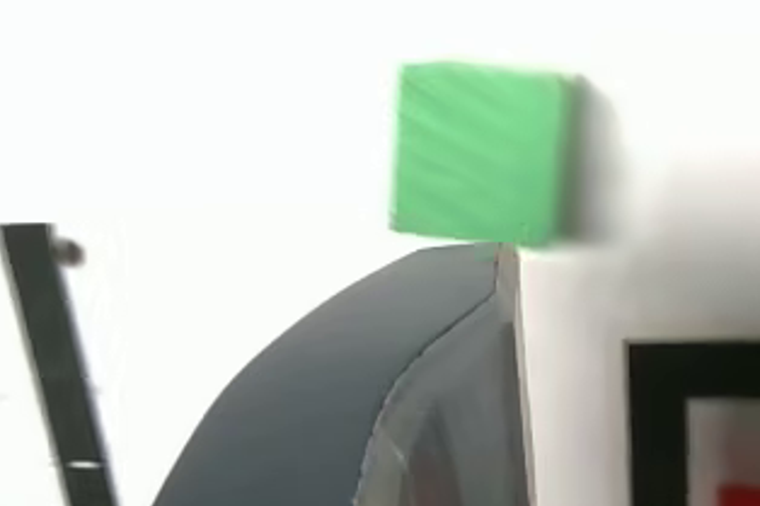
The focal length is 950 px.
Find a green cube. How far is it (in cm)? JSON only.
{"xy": [482, 134], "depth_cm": 21.6}
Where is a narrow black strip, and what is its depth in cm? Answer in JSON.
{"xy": [37, 279], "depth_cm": 29.3}
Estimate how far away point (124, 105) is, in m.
0.270
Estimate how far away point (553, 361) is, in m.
0.275
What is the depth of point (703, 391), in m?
0.270
